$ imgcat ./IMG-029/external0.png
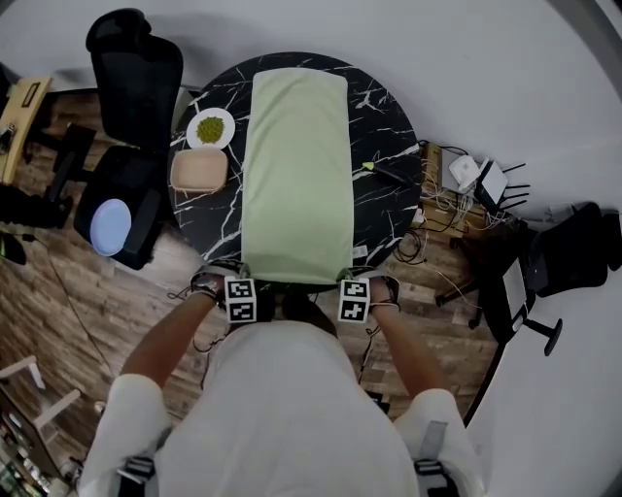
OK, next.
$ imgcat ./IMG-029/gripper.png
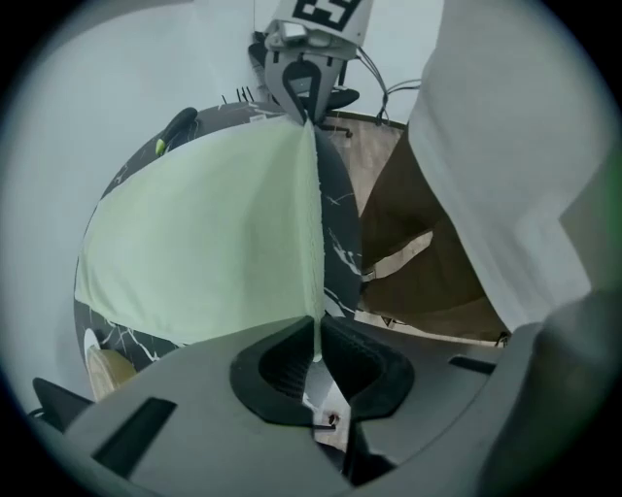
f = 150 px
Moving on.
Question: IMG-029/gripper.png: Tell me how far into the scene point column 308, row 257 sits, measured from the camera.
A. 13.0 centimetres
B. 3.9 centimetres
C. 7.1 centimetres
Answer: A. 13.0 centimetres

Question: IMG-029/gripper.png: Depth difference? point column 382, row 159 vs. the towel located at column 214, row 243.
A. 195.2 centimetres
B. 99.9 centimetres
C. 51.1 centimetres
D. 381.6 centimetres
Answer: B. 99.9 centimetres

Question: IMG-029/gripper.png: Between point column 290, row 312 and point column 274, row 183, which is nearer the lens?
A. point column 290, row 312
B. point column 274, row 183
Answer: A. point column 290, row 312

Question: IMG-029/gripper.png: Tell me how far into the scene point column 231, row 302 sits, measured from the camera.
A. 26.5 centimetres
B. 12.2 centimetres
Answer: B. 12.2 centimetres

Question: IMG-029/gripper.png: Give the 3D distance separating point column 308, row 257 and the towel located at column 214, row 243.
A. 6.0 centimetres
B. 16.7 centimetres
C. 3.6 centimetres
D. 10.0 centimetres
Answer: D. 10.0 centimetres

